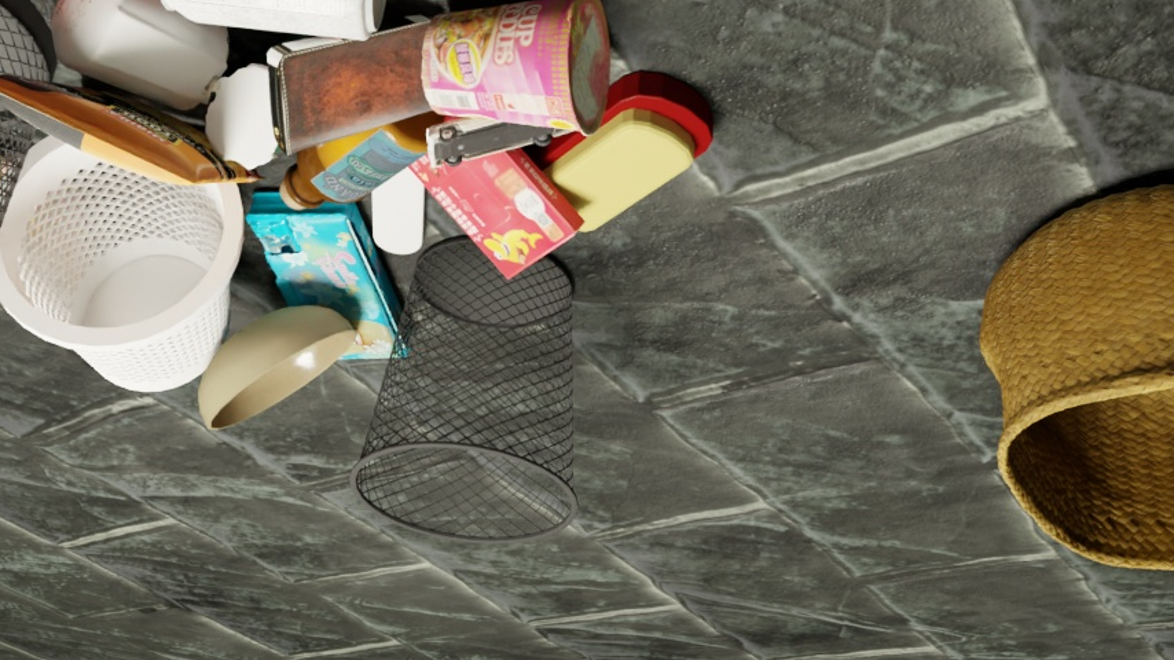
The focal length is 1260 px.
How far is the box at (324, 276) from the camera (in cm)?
113.4
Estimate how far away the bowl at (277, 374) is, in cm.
110.9
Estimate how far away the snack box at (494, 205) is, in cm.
96.7
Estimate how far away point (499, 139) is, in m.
0.89
